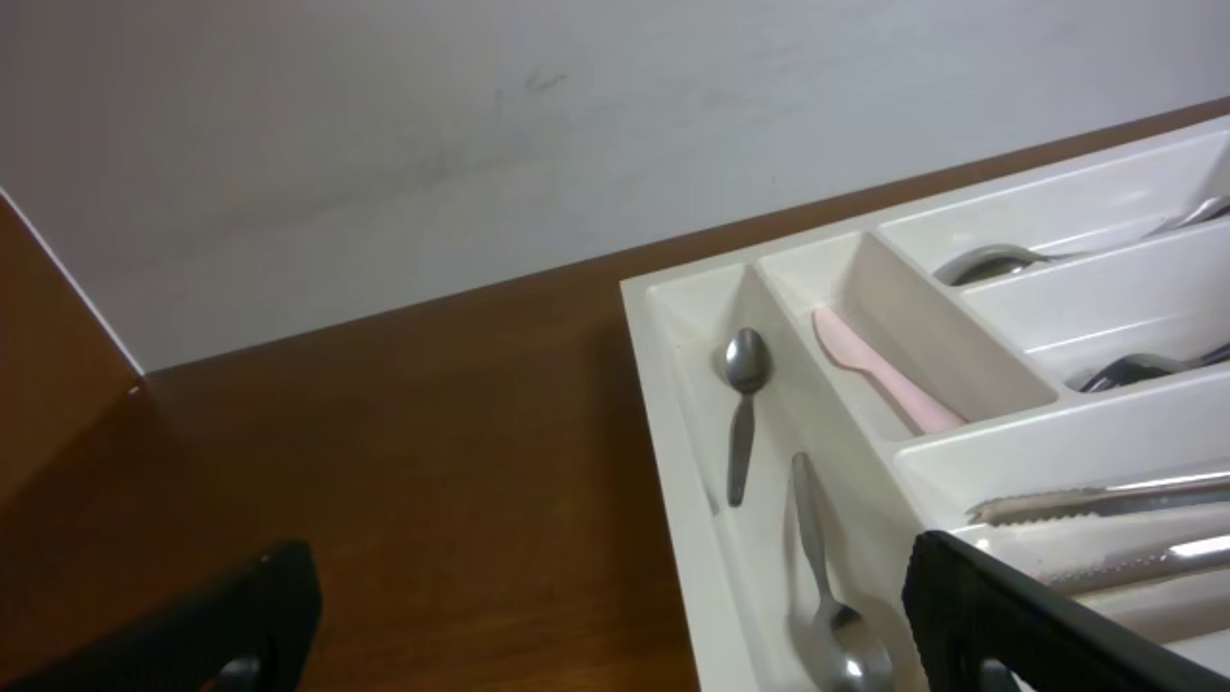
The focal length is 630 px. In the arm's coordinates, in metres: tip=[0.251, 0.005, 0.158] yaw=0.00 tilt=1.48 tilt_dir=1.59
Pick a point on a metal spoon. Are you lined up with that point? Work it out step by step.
Metal spoon: pixel (750, 366)
Going straight down, the gripper lands: below the image
Error right in the image ~ 0.049 m
Error up in the image ~ 0.258 m
Image right, in the arm's axes = (cos(yaw), sin(yaw)) = (cos(0.00), sin(0.00)) = (1.000, 0.000)
Image up, in the arm's axes = (-sin(yaw), cos(yaw)) = (0.000, 1.000)
Move = error right * image right + error up * image up = 0.049 * (1.000, 0.000) + 0.258 * (0.000, 1.000) = (0.049, 0.258) m
Goal = tip + move = (0.251, 0.005) + (0.049, 0.258) = (0.300, 0.263) m
Length of the move = sqrt(0.049**2 + 0.258**2) = 0.263 m
Lined up (within 0.02 m)? 0.263 >= 0.02, so no
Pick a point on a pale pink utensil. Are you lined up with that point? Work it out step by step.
Pale pink utensil: pixel (856, 356)
Going straight down, the gripper lands: below the image
Error right in the image ~ 0.112 m
Error up in the image ~ 0.254 m
Image right, in the arm's axes = (cos(yaw), sin(yaw)) = (cos(0.00), sin(0.00)) = (1.000, 0.000)
Image up, in the arm's axes = (-sin(yaw), cos(yaw)) = (0.000, 1.000)
Move = error right * image right + error up * image up = 0.112 * (1.000, 0.000) + 0.254 * (0.000, 1.000) = (0.112, 0.254) m
Goal = tip + move = (0.251, 0.005) + (0.112, 0.254) = (0.363, 0.259) m
Length of the move = sqrt(0.112**2 + 0.254**2) = 0.278 m
Lined up (within 0.02 m)? 0.278 >= 0.02, so no
